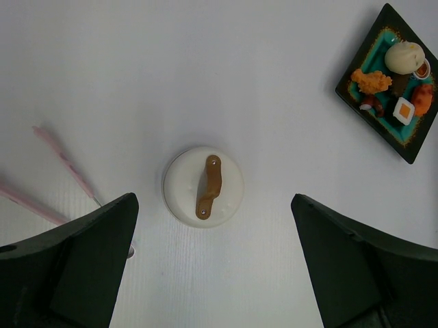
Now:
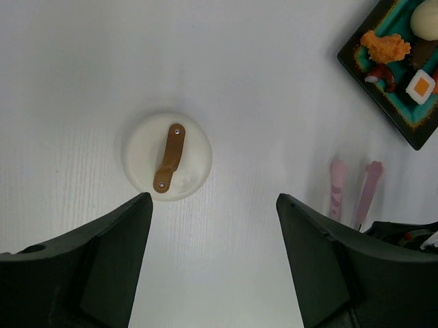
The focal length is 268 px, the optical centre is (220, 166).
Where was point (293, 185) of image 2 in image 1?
hidden
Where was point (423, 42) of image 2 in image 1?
[398, 75]
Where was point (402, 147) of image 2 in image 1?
[398, 162]
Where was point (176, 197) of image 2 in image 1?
[215, 223]
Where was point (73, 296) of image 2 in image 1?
on the gripper
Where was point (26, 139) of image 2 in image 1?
[76, 180]
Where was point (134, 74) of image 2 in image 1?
[170, 116]
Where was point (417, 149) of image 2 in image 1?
[410, 163]
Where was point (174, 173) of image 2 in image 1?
[214, 200]
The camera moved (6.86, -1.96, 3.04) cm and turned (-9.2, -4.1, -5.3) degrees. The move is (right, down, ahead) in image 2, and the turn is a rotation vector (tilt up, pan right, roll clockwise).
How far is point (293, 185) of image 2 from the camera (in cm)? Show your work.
Same point in image 1: hidden, so can't triangulate
Depth by eye ≈ 38.2 cm
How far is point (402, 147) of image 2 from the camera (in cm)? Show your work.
Same point in image 1: (398, 162)
Lens distortion: small
Without the rotation = (398, 162) rotated by (9.2, 4.1, 5.3) degrees = (431, 136)
Disparity in x = 431 - 402 = 29 px
Pixels from centre = 431 - 220 = 211 px
Depth = (focal length * move right - pixels from centre * move ahead) / disparity = (268 * 6.86 - 211 * 3.04) / 29 = (1838.48 - 641.44) / 29 = 1197.04 / 29 = 41.3 cm
